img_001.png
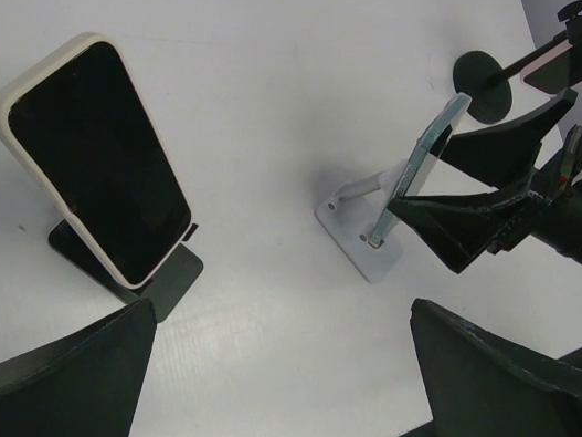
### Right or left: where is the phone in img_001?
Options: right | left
left

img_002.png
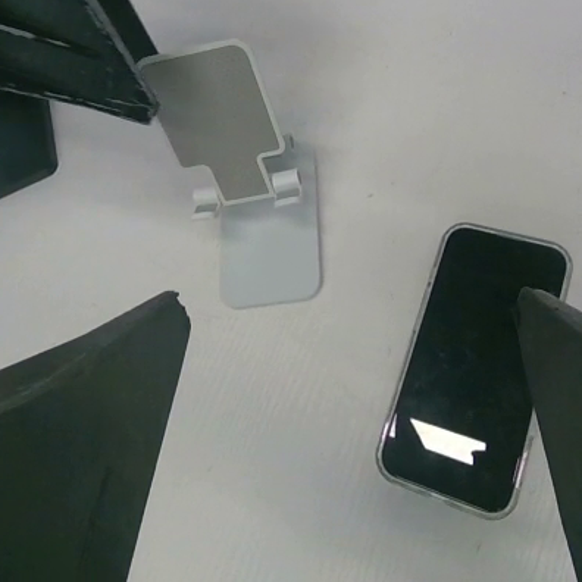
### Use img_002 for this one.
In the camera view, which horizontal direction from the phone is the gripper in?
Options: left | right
left

